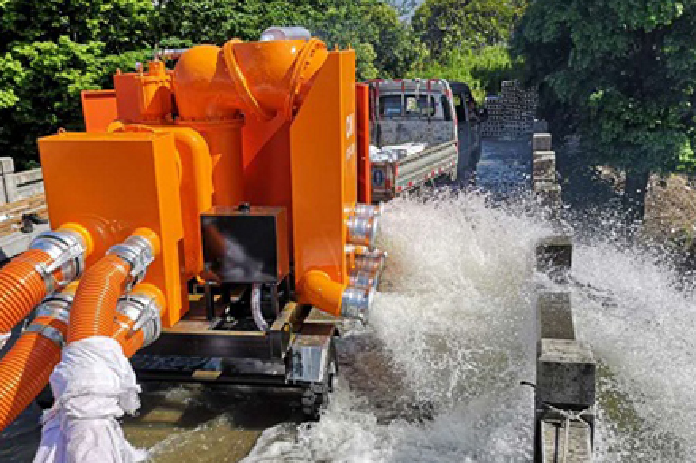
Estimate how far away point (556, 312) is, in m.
4.598
